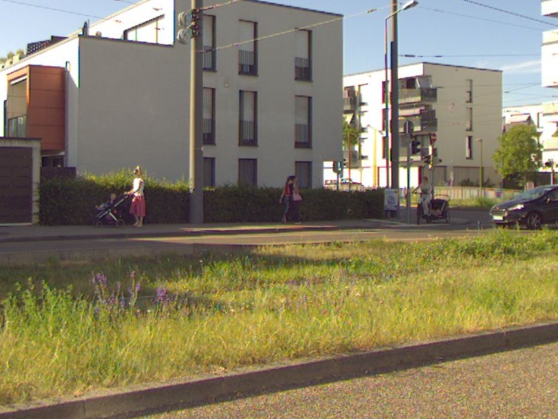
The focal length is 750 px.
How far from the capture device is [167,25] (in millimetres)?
29613

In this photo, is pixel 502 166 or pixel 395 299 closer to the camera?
pixel 395 299

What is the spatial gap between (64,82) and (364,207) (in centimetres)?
1335

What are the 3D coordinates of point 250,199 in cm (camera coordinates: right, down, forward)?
(-111, -37, 2744)

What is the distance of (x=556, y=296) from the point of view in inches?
334

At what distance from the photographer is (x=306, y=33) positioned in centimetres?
3452

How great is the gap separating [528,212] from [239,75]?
1248 cm

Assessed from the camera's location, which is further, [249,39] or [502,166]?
[502,166]

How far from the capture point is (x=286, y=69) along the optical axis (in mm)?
33606

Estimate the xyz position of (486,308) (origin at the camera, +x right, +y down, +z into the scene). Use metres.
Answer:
(1.91, 0.89, 7.53)

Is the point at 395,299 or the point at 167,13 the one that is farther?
the point at 167,13

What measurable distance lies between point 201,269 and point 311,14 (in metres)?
25.5

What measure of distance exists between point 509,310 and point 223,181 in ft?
66.4

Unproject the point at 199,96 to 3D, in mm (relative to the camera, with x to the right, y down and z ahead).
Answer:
(-2778, -3709, 25378)

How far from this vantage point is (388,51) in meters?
35.9

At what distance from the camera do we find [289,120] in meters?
33.8

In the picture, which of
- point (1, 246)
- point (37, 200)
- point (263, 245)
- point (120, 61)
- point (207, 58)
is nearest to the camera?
point (1, 246)

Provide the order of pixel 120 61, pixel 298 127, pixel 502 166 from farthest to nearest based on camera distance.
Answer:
pixel 502 166 > pixel 298 127 > pixel 120 61

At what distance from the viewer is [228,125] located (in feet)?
104

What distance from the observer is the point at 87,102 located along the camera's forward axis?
27129mm

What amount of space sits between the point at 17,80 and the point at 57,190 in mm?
9024

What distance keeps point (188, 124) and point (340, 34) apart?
517 inches

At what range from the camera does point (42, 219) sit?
22.3 meters
